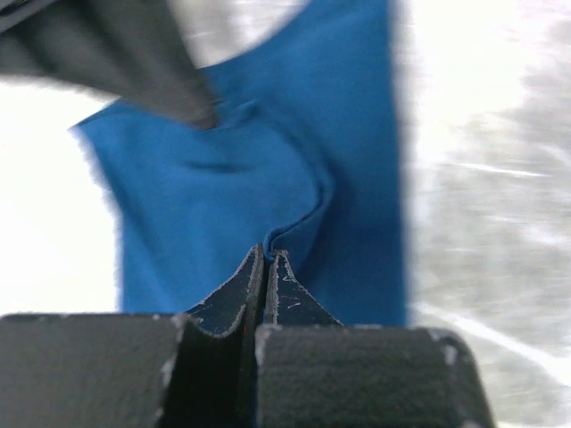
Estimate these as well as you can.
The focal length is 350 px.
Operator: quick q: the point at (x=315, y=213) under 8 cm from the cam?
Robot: no
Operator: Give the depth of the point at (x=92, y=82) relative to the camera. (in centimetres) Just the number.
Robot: 15.8
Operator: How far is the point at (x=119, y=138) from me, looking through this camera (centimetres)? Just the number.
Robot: 26.5
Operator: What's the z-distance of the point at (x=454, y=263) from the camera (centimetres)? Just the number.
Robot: 17.0
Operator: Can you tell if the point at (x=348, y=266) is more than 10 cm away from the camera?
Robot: yes
